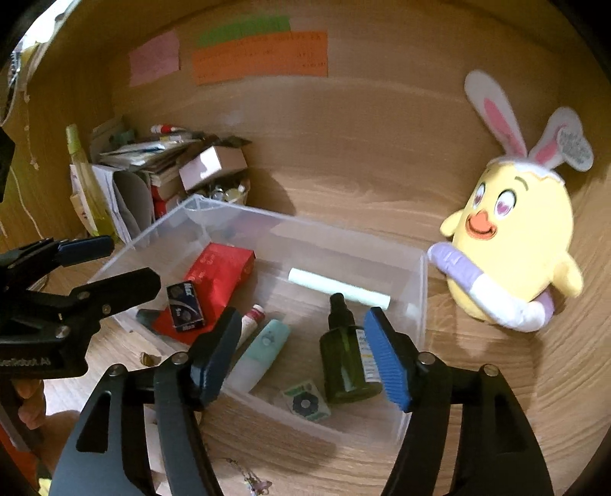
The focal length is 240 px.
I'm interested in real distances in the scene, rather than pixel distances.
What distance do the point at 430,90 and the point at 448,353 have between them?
290 mm

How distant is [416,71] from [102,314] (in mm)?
347

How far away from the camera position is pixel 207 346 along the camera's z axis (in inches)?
3.14

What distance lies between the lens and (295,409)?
0.15 meters

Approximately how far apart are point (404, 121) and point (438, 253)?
0.536 feet

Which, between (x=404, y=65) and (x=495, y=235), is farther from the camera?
(x=404, y=65)

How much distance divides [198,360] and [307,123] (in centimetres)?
29.5

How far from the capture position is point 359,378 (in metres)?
0.14

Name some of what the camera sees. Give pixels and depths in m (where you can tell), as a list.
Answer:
- yellow plush chick (511, 248)
- clear plastic bin (306, 225)
- small green packet (306, 402): 0.148 m
- dark green spray bottle (345, 366): 0.145 m
- pale green stick (336, 287): 0.234 m
- teal tube (263, 350): 0.181 m

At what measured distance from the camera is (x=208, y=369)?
69 millimetres

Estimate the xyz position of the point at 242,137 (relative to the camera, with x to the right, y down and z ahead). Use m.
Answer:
(-0.087, -0.172, 0.313)

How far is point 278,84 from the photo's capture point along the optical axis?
251 mm

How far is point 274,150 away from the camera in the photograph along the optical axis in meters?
0.31

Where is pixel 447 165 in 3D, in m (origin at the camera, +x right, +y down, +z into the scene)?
(0.187, -0.113, 0.245)

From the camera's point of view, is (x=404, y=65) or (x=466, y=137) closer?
(x=404, y=65)

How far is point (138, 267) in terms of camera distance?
0.20m

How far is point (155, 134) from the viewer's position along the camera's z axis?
339 millimetres

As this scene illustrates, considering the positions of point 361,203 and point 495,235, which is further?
point 361,203
